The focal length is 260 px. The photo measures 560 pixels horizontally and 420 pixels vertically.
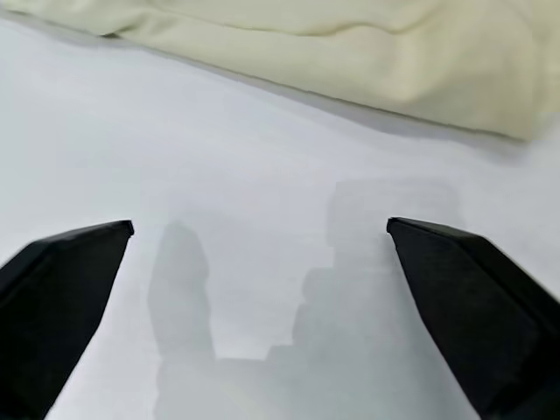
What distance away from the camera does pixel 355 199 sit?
117 millimetres

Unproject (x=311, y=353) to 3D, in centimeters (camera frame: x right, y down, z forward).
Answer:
(1.2, 5.0, 10.0)

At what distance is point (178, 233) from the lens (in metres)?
0.127

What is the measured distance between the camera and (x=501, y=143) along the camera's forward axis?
10.9 centimetres

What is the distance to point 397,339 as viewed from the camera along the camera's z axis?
0.096m

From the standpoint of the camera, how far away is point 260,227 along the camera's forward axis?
12.1 centimetres

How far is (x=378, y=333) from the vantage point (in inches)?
3.86

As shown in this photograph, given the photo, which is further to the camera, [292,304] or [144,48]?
[144,48]

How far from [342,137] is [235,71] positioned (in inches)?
2.97

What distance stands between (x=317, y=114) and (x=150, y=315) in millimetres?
122

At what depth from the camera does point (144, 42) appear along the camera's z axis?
0.565ft

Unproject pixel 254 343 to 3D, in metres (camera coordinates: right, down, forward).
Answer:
(-0.010, 0.048, 0.106)

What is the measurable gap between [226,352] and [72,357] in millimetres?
53

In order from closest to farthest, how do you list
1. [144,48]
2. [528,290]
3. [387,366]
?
[528,290]
[387,366]
[144,48]

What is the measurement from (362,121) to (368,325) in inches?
3.59

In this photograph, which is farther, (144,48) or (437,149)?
(144,48)

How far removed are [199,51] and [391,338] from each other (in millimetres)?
180

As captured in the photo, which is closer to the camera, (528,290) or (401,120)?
(528,290)

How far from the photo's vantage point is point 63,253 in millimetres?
66

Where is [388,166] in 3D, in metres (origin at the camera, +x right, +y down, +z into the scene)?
(0.048, -0.025, 0.118)

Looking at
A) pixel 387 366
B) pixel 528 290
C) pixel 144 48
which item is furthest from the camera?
pixel 144 48

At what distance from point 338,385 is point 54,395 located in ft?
0.274

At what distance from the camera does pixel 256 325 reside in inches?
4.24
